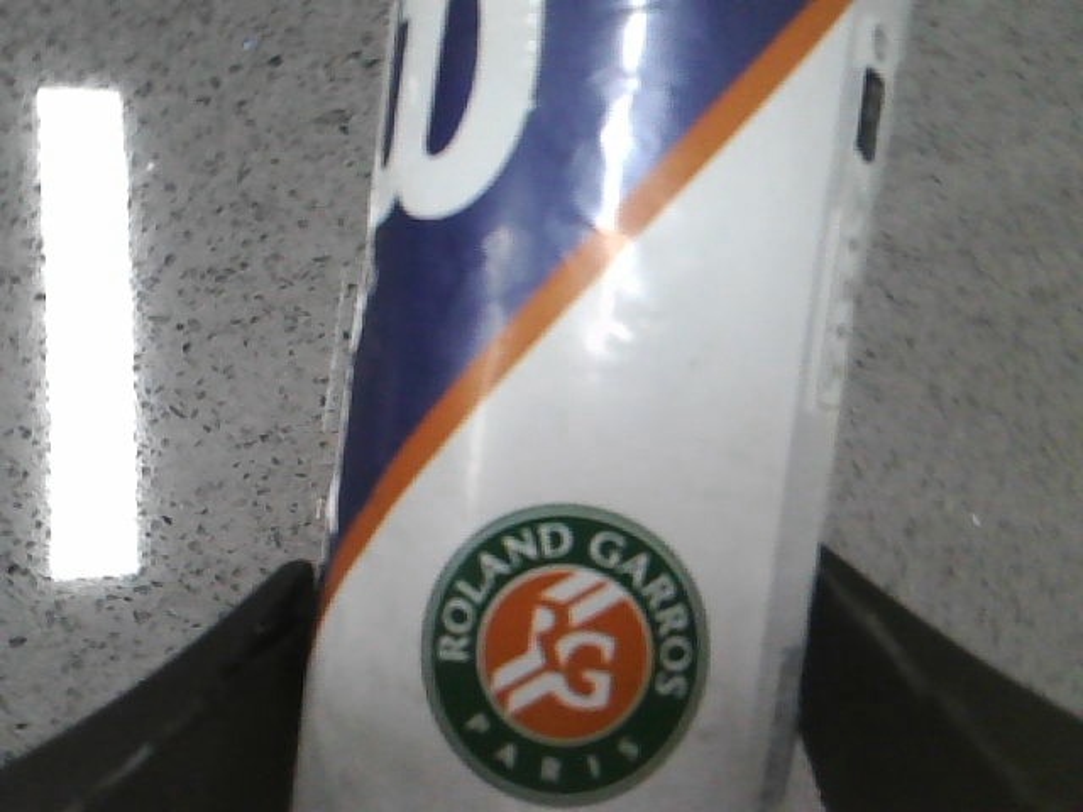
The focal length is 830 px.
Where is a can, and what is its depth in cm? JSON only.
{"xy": [621, 186], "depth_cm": 7.6}
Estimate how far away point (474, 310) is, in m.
0.077
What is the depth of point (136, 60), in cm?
22.4
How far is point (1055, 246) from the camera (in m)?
0.306
